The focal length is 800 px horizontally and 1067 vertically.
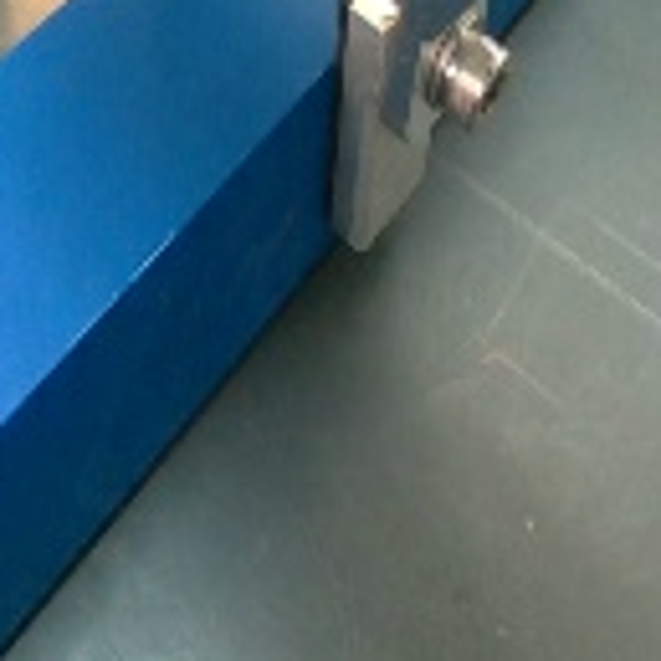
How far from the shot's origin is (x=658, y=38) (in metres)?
0.181

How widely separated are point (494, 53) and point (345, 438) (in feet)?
0.173

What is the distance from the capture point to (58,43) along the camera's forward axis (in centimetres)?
10.9

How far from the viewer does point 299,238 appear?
0.134 meters

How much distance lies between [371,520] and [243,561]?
21 millimetres

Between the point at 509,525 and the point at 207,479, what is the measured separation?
0.160 ft

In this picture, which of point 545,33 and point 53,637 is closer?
point 53,637

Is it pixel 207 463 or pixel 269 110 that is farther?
pixel 207 463

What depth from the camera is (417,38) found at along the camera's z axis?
112mm

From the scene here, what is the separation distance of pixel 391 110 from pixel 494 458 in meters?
0.048

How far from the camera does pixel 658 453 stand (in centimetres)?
14.0

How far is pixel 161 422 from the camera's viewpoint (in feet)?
0.409

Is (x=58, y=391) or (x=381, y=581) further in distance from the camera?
(x=381, y=581)

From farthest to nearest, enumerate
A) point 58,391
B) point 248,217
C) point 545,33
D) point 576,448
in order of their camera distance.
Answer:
point 545,33 > point 576,448 > point 248,217 > point 58,391

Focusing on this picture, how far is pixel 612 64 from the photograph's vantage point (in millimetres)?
177

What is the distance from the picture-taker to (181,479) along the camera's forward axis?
0.131m

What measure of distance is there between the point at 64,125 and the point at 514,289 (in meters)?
0.085

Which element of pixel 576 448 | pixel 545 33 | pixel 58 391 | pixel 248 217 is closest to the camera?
pixel 58 391

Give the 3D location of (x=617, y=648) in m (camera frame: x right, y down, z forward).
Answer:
(0.042, 0.035, 0.126)

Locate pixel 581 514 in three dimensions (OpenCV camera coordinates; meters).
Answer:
(0.040, 0.022, 0.135)

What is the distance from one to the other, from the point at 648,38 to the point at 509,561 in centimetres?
10.0

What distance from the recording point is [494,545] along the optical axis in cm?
13.1

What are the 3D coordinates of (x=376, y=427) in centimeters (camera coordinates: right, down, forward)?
(0.7, 1.2, 13.8)
